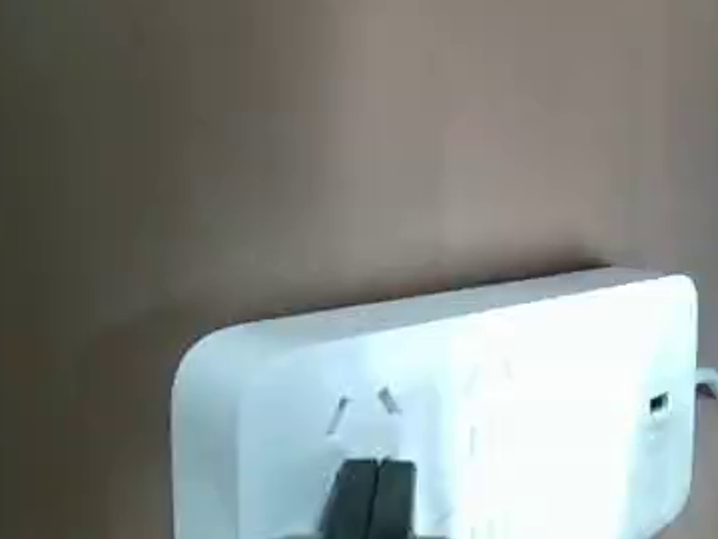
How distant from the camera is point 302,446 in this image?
154 millimetres

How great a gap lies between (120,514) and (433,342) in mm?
74

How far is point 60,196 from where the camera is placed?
146mm

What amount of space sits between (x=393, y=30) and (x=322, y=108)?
0.104ft

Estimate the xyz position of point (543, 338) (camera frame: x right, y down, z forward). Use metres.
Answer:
(0.049, 0.018, 0.203)

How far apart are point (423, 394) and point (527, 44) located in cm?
11.9

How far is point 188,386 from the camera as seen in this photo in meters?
0.161

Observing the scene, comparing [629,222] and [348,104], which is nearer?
[348,104]

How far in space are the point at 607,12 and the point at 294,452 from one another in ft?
0.632

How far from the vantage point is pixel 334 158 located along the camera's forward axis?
188 mm

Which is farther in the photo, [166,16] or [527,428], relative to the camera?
[527,428]

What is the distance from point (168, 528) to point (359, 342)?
5.6cm

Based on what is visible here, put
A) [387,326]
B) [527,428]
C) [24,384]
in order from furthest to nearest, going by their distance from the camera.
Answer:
[527,428]
[387,326]
[24,384]

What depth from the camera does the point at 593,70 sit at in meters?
0.259

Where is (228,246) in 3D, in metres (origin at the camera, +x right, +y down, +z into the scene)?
(-0.028, -0.005, 0.171)

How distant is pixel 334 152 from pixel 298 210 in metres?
0.017

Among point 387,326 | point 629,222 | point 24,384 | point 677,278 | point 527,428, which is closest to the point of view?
point 24,384

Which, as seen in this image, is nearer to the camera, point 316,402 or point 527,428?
point 316,402

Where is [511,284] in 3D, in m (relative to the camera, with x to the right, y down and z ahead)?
(0.046, 0.004, 0.228)

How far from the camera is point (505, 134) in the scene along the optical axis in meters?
0.229

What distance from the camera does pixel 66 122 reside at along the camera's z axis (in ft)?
0.479

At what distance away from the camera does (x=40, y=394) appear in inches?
5.80

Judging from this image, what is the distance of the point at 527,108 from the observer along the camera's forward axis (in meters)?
0.236
